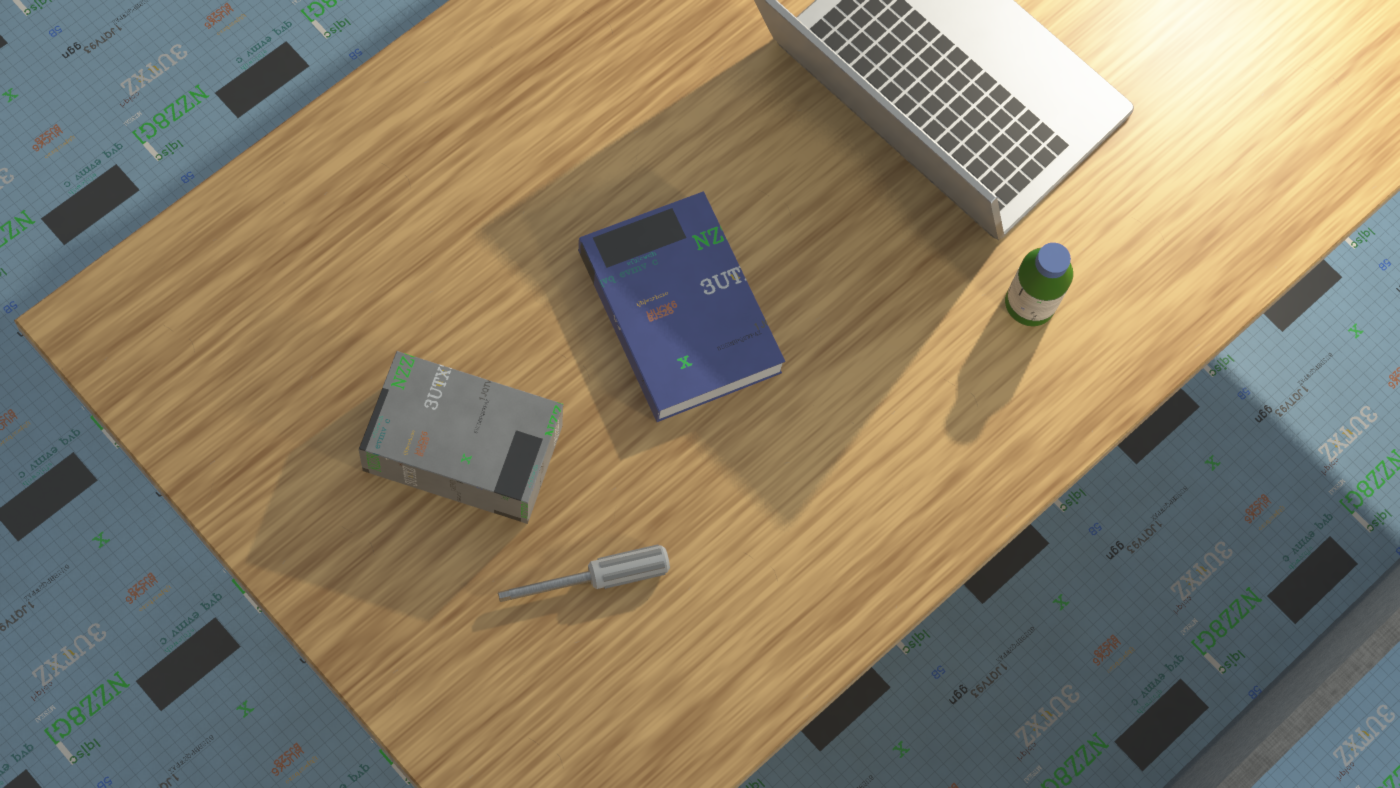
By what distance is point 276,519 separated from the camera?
210.0cm

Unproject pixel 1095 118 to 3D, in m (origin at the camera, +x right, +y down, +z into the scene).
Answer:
(0.387, -0.270, 2.288)

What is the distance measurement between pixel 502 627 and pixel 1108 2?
2.894ft

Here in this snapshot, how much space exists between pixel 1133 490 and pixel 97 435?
1236 millimetres

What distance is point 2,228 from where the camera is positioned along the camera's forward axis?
2.83 metres

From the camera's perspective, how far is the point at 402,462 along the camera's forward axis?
2061mm

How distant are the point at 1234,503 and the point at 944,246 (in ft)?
2.50

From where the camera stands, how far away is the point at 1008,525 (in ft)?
7.05

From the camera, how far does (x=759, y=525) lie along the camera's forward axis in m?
2.13

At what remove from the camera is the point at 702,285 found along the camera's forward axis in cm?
217.6

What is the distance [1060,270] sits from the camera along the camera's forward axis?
2124 millimetres

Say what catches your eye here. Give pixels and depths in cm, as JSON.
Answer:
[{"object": "screwdriver", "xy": [603, 572], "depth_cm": 207.7}, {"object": "bottle", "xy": [1039, 285], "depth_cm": 214.4}]

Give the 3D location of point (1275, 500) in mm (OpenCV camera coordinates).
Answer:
(697, 129, 2827)

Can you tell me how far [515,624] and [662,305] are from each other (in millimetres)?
326

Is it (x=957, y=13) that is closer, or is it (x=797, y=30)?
(x=797, y=30)

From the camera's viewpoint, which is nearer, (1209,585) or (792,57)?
(792,57)

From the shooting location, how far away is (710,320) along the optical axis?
7.100 ft

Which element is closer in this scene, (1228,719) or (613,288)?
(613,288)
